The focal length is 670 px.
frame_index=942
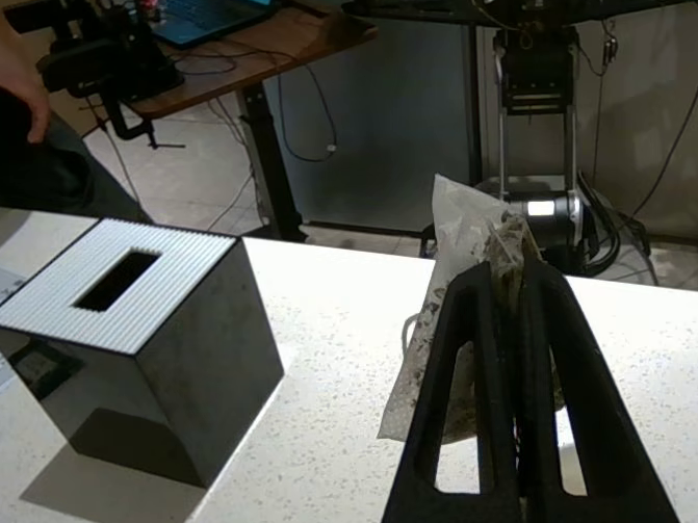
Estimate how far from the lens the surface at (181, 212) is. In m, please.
2.40
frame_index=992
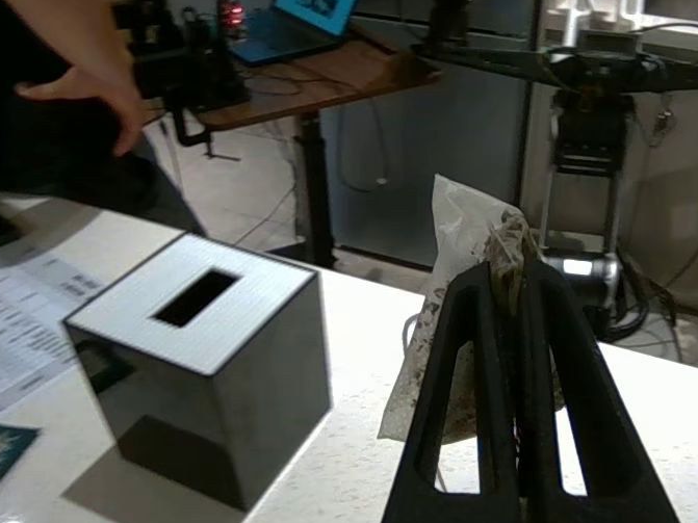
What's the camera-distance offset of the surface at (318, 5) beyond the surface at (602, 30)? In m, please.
0.39
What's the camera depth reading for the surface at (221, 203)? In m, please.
2.50
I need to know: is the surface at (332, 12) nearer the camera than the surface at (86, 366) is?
no
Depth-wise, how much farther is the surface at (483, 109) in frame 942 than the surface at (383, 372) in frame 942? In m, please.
1.11
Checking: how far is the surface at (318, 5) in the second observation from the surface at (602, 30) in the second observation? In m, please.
0.69
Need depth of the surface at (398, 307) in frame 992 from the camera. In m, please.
0.72
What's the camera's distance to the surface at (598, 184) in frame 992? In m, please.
1.57
